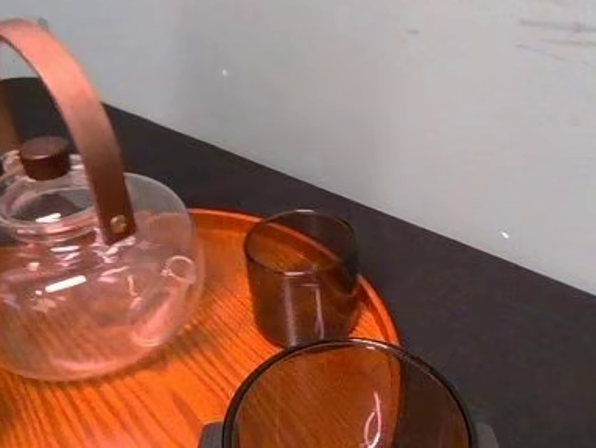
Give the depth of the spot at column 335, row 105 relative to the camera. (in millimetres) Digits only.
511
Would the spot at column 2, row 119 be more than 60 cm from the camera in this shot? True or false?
False.
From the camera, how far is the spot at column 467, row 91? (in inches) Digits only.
16.6
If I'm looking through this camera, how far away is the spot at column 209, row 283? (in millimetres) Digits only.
426
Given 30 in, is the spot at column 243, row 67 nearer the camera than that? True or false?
True.
